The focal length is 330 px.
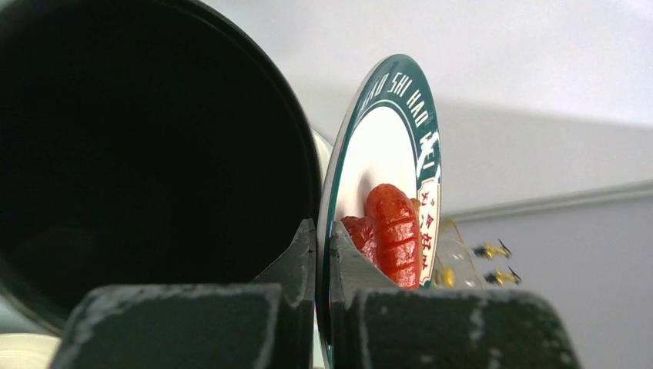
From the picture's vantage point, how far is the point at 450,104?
67.3 centimetres

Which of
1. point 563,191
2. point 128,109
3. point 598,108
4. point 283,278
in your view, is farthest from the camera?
point 563,191

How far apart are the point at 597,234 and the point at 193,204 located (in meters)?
0.991

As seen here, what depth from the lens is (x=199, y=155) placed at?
0.356 m

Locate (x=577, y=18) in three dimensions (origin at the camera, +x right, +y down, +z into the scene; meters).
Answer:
(0.376, -0.252, 0.496)

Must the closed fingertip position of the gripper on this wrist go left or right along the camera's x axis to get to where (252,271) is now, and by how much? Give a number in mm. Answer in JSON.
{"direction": "left", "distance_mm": 70}

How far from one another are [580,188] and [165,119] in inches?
40.10

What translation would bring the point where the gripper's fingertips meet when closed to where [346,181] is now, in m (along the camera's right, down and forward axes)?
(0.011, -0.021, 0.022)

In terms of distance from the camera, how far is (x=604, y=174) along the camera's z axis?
0.822m

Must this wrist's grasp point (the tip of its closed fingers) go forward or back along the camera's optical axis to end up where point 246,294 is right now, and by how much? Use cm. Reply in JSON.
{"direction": "back", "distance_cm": 11.5}

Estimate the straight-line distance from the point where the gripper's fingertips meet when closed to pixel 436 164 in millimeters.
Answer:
157

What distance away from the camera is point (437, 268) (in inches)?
27.20

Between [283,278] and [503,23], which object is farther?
[503,23]

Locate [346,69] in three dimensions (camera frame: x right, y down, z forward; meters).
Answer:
(0.032, -0.217, 0.621)

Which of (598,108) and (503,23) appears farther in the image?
(598,108)

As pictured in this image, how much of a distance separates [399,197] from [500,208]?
97.0 centimetres

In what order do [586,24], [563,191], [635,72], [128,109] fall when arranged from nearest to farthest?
[128,109]
[586,24]
[635,72]
[563,191]

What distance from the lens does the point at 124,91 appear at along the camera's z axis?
289 mm

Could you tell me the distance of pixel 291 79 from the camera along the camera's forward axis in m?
0.655

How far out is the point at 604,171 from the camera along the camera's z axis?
81.4 cm

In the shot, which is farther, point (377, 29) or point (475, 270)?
point (475, 270)

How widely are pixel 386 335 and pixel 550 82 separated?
0.725 meters

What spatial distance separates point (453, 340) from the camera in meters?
0.031

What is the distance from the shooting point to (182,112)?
0.329 m

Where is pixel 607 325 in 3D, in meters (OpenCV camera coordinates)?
(0.651, 0.330, 0.767)

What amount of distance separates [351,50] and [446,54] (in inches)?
6.43

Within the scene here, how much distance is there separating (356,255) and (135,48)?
25.4 cm
